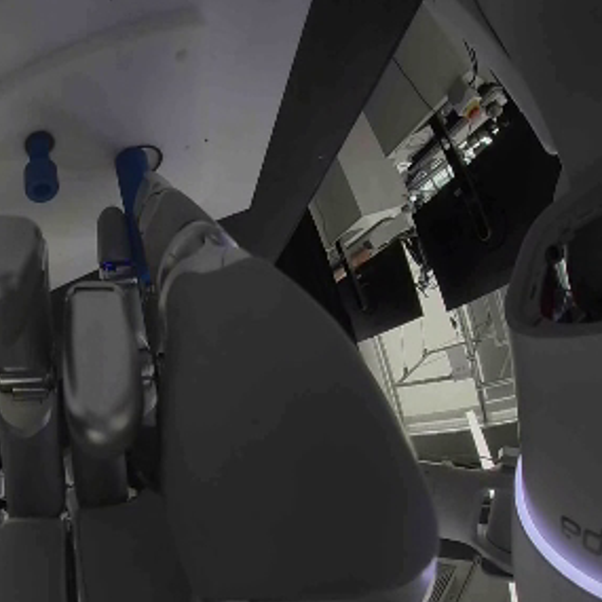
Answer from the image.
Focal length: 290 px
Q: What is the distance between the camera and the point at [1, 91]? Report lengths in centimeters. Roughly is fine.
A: 5 centimeters
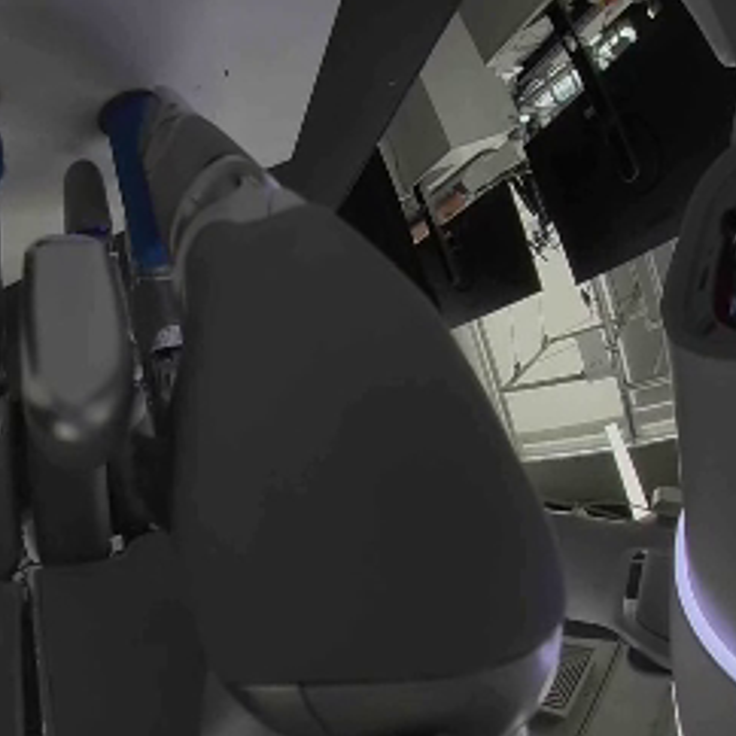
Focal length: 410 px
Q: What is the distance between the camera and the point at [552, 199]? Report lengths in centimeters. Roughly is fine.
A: 114 centimeters
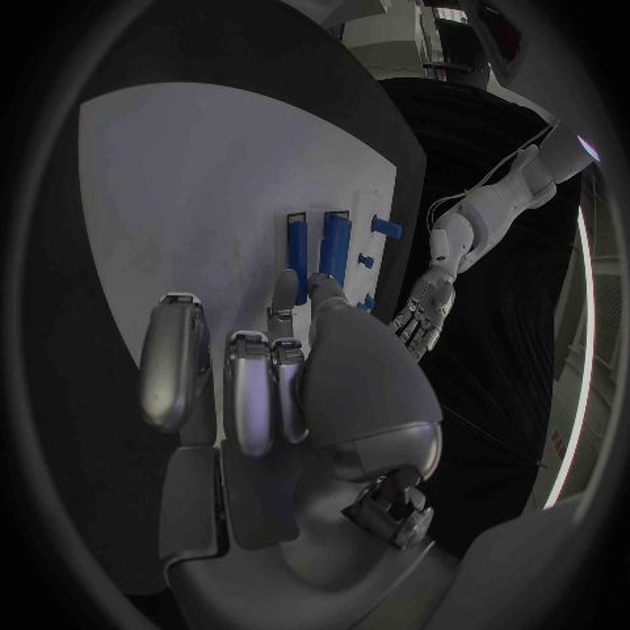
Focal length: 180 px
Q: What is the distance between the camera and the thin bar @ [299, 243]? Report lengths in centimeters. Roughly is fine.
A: 13 centimeters
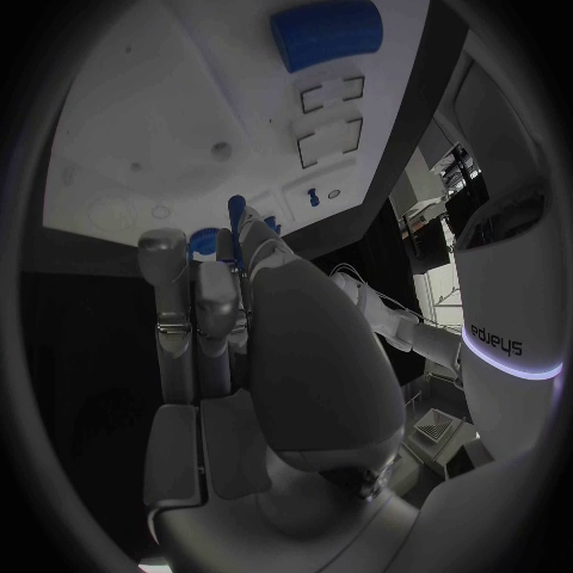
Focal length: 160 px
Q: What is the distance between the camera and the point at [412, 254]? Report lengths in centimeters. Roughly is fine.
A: 127 centimeters
